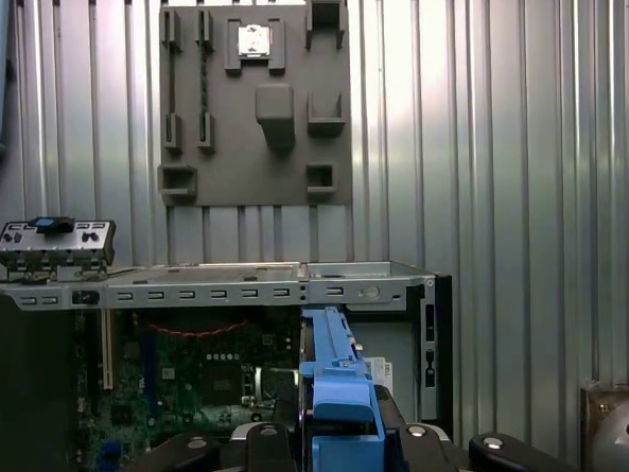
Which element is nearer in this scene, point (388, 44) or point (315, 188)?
point (315, 188)

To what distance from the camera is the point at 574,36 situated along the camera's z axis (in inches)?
18.81

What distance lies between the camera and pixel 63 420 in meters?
0.418

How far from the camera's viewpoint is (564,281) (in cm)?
47.8

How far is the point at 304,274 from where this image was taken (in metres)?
0.364

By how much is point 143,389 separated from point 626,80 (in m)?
0.640

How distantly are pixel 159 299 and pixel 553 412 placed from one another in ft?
1.490

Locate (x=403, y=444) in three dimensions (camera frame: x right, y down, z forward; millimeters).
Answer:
(22, 52, 102)

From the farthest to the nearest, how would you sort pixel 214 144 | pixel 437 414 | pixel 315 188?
pixel 214 144 > pixel 315 188 > pixel 437 414

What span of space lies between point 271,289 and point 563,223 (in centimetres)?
36.8

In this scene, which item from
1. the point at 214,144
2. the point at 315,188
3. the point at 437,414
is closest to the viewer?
the point at 437,414

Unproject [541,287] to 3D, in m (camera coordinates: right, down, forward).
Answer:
(0.258, 0.059, 0.478)

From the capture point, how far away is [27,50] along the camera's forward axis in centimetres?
45.7

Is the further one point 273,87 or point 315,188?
point 315,188

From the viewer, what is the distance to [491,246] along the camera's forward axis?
0.476m

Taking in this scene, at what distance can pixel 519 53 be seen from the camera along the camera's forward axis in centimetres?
47.6

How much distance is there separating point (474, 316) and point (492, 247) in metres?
0.081

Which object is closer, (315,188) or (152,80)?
(315,188)

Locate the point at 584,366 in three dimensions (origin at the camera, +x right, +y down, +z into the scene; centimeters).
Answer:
(31.1, 15.0, 48.0)

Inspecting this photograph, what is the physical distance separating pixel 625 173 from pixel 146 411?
23.52 inches

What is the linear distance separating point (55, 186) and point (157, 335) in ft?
0.667

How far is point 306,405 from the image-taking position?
0.416ft

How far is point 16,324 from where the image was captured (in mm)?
333
